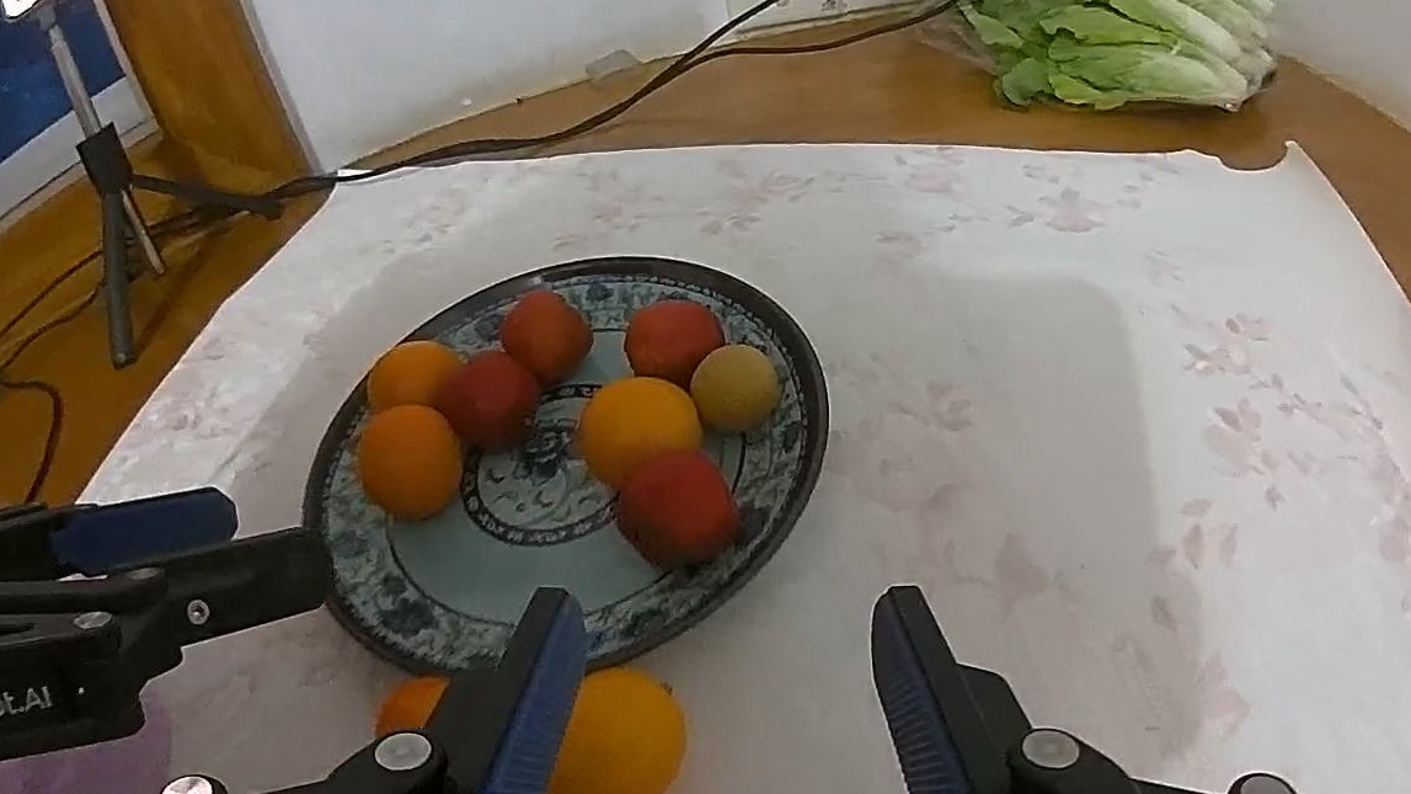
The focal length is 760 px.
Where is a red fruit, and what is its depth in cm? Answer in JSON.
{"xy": [487, 398], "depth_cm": 23.2}
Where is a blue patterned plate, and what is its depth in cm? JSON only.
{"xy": [433, 597], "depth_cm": 21.1}
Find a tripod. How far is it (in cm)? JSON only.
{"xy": [132, 252], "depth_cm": 40.4}
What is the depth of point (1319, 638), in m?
0.157
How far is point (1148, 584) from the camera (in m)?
0.184
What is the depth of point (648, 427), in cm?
21.0
